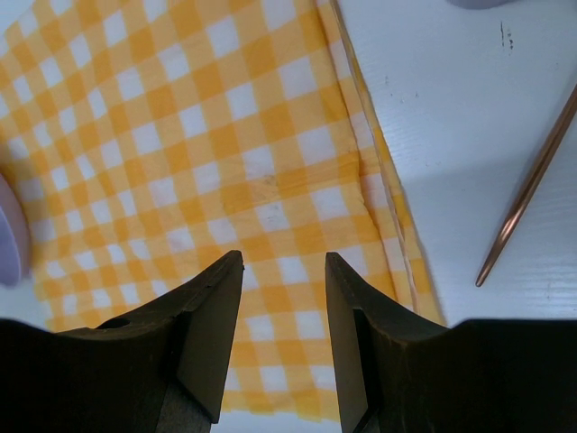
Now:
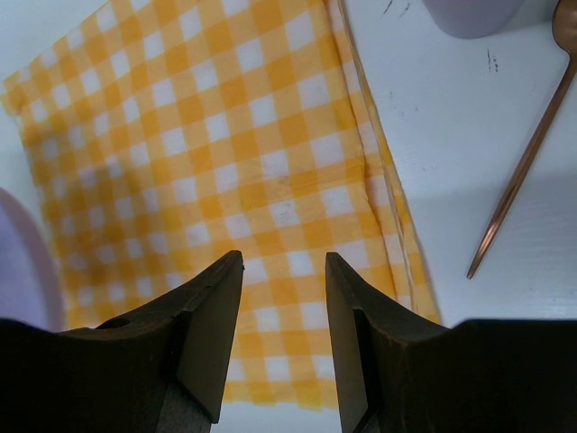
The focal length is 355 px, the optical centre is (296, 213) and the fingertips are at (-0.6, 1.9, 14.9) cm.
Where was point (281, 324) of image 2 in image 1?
[275, 333]
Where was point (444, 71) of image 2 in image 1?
[449, 50]
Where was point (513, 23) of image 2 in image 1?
out of view
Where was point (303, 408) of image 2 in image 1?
[303, 418]
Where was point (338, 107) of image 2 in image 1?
[326, 96]
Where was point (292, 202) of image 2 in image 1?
[280, 204]
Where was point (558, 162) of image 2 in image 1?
out of view
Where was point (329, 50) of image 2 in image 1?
[313, 29]
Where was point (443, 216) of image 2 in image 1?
[448, 218]
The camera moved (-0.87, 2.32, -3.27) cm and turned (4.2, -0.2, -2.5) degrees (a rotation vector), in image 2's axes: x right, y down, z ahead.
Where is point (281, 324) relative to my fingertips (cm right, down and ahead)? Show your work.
In image 1: (275, 333)
Lens distortion: small
Without the rotation = (275, 333) rotated by (-4.2, 0.2, 2.5) degrees = (270, 362)
Shift in y = 362 - 324 = 38 px
Pixels from centre = 362 - 213 = 149 px
Depth = (focal length · move down - pixels from centre · move ahead) / shift = (355 · 2.32 - 149 · (-3.27)) / 38 = (823.6 - (-487.23)) / 38 = 1310.83 / 38 = 34.5 cm
Right of the camera = (x - centre x) · depth / focal length = (281 - 296) · 34.5 / 355 = -1.5 cm
Down from the camera = (y - centre y) · depth / focal length = (324 - 213) · 34.5 / 355 = 10.8 cm
Offset = (right, down, depth) - fingertips = (-1.5, 10.8, 34.5) - (-0.6, 1.9, 14.9) = (-0.9, 8.9, 19.6) cm
Between the fingers? no
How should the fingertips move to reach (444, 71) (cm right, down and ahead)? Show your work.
In image 1: (449, 50)
Lens distortion: small
Without the rotation = (449, 50) rotated by (-4.2, 0.2, 2.5) degrees = (452, 87)
Shift in y = 87 - 71 = 16 px
Pixels from centre = 87 - 213 = -126 px
Depth = (focal length · move down - pixels from centre · move ahead) / shift = (355 · 2.32 - (-126) · (-3.27)) / 16 = (823.6 - 412.02) / 16 = 411.58 / 16 = 25.7 cm
Right of the camera ≈ 10.9 cm
Down from the camera ≈ -10.4 cm
Offset = (right, down, depth) - fingertips = (10.9, -10.4, 25.7) - (-0.6, 1.9, 14.9) = (11.5, -12.3, 10.8) cm
Between the fingers? no
